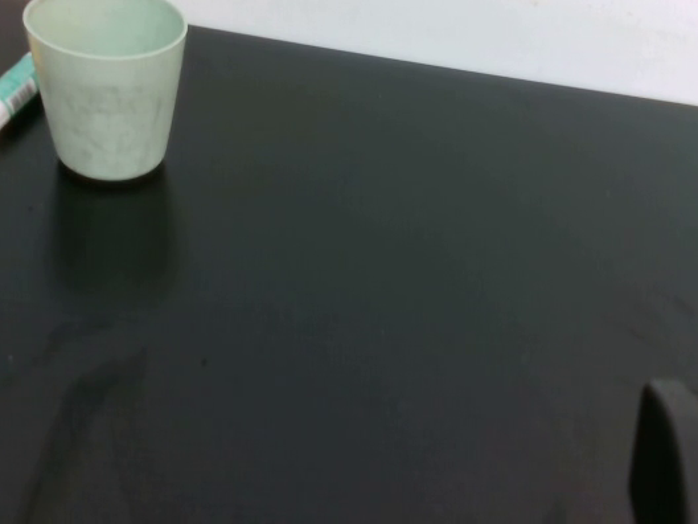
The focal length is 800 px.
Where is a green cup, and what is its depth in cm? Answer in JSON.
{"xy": [106, 44], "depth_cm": 46.6}
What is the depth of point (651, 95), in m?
0.671
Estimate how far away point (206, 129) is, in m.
0.517
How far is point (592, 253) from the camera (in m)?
0.492
